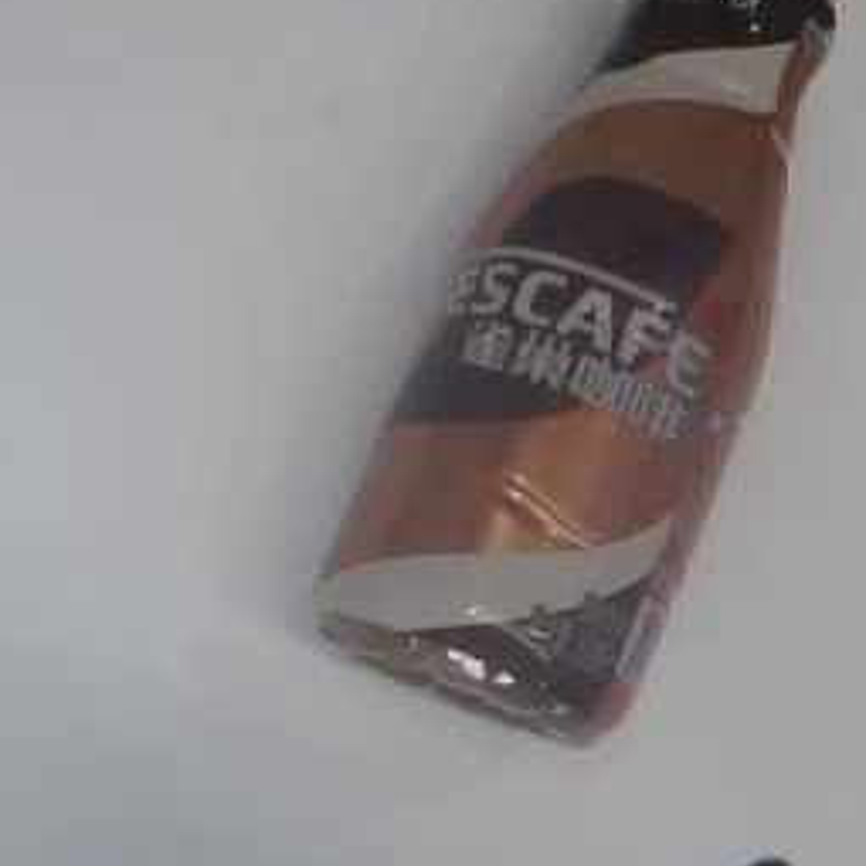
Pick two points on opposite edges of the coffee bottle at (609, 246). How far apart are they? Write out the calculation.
Actual size ≈ 5.1 cm
Edge pixels: (495, 197), (770, 315)
Size in pixels = sqrt((770 - 495)^2 + (315 - 197)^2) = 299 px
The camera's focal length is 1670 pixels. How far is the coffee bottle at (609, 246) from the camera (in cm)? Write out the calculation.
Distance from the camera = focal length * actual size / size in pixels = 1670 * 5.1 / 299 = 28.5 cm
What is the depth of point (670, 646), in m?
0.323
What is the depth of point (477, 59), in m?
0.324
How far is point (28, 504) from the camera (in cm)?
30.7
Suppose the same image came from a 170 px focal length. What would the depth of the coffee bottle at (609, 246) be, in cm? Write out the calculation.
Distance from the camera = focal length * actual size / size in pixels = 170 * 5.1 / 299 = 2.9 cm
